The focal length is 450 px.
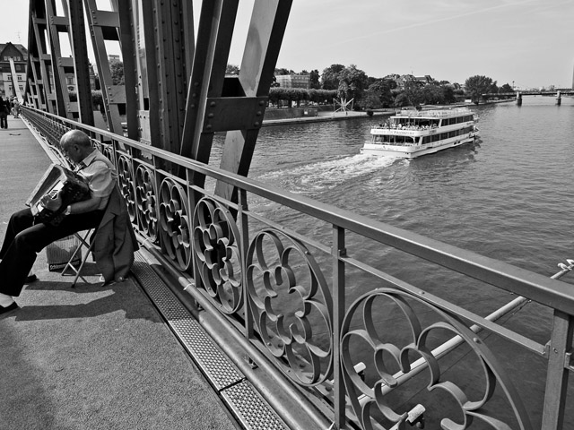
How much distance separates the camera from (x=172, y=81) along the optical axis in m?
3.96

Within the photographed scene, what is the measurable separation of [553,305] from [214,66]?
2.52 m

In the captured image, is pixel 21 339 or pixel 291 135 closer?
pixel 21 339

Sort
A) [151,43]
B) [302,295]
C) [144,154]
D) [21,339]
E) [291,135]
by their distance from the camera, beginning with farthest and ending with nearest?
[291,135]
[144,154]
[151,43]
[21,339]
[302,295]

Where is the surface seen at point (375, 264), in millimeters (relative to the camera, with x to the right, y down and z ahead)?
(3220, 1819, 16596)

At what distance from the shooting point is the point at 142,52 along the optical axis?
415 cm

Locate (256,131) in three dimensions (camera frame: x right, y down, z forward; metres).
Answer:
(-0.22, -0.59, 3.15)

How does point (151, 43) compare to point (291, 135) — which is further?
point (291, 135)

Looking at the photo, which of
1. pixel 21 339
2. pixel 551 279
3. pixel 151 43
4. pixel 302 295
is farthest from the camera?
pixel 151 43

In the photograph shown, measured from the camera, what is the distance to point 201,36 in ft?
10.1

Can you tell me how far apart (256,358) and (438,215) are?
2417cm

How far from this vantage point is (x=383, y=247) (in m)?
17.9

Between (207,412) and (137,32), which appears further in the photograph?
(137,32)

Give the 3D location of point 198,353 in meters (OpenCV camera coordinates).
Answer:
(-0.54, 0.85, 2.76)

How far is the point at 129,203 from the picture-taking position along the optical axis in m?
5.09

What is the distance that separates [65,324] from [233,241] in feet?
4.87

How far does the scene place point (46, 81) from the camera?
691 inches

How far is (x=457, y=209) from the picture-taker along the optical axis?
2623cm

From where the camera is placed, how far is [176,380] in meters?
2.52

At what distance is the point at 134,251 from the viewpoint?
163 inches

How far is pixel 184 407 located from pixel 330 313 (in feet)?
3.21

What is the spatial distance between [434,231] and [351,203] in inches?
202

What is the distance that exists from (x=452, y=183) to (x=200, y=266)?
3169 cm
